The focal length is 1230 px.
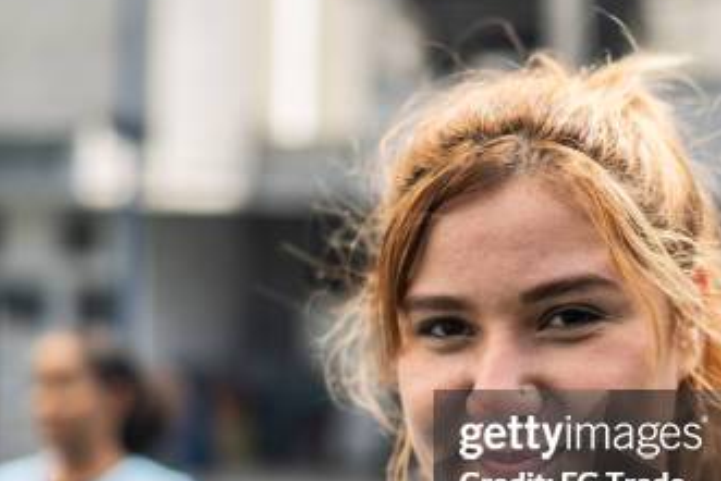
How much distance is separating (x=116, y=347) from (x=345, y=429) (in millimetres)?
8194

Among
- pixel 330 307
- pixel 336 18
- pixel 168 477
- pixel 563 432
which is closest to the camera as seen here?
pixel 563 432

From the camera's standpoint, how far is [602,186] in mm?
683

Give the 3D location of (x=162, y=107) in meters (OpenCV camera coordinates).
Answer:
(-1.84, -1.23, 11.47)

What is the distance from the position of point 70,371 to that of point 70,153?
7.27m

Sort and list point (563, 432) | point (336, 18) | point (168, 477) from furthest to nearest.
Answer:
point (336, 18), point (168, 477), point (563, 432)

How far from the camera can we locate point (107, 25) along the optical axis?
11.3 meters

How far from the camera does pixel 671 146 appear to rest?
77 centimetres

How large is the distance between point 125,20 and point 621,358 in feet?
36.1

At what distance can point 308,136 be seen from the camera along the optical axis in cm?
1124

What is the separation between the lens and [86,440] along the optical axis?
2.37 meters

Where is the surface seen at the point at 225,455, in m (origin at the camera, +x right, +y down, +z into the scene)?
(-1.20, 1.92, 10.91)

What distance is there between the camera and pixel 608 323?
66 centimetres

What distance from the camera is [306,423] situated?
11120mm

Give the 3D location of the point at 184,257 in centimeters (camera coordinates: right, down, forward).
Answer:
(-166, 16, 1154)

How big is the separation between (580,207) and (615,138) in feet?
0.21

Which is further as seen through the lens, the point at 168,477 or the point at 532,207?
the point at 168,477

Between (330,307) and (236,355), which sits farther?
(236,355)

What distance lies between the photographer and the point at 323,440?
11.1 m

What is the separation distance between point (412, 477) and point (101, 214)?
10182 millimetres

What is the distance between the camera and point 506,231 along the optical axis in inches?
27.0

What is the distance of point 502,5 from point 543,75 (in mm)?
5523

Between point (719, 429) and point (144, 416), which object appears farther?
point (144, 416)
